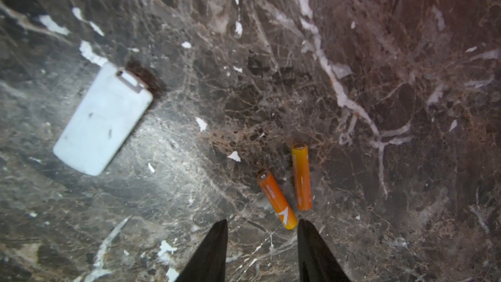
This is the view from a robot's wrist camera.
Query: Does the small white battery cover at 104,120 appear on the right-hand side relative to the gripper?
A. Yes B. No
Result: B
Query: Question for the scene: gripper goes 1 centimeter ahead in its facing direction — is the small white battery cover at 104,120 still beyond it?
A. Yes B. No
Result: A
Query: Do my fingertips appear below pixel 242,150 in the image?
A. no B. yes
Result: B
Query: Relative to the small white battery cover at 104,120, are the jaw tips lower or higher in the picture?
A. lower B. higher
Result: A
